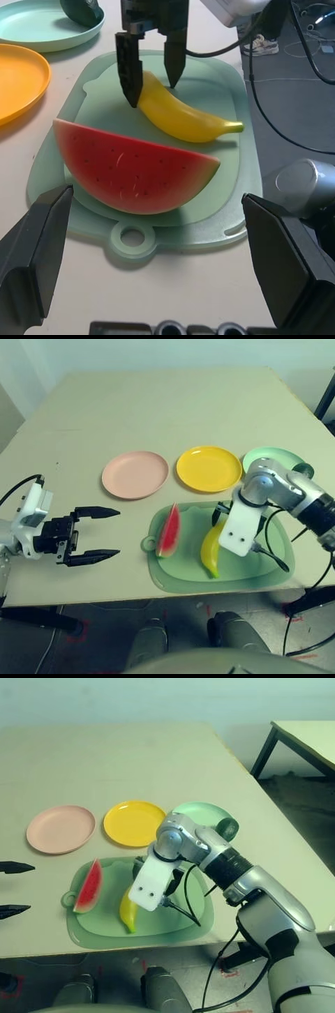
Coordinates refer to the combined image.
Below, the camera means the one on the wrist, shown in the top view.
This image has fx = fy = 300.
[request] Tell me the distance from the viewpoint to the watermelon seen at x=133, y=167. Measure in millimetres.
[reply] 212 mm
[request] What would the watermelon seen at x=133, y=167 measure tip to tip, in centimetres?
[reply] 11 cm
